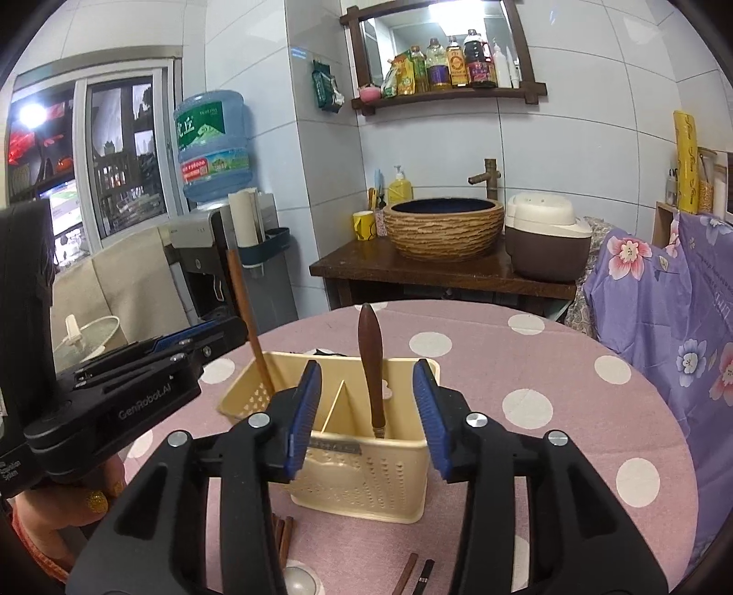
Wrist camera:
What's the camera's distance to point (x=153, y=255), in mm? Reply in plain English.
The photo places point (x=153, y=255) at a depth of 816 mm.
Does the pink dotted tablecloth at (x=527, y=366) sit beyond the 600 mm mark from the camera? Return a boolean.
False
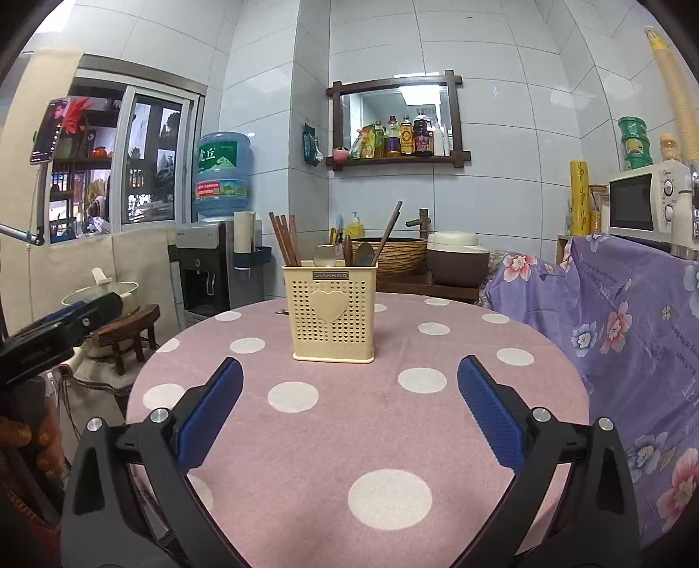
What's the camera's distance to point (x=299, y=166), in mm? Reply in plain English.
The photo places point (x=299, y=166) at a depth of 1182 mm.
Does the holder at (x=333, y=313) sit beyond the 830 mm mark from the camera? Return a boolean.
False
